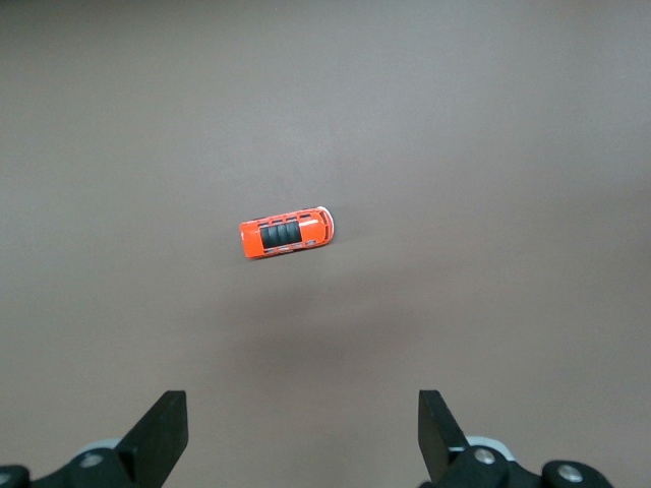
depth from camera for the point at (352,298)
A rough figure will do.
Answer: Depth: 57cm.
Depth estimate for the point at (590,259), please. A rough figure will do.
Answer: 56cm or so.
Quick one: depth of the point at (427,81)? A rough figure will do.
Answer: Its depth is about 53cm.
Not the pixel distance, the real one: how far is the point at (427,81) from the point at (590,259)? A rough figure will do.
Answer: Roughly 35cm in a straight line.
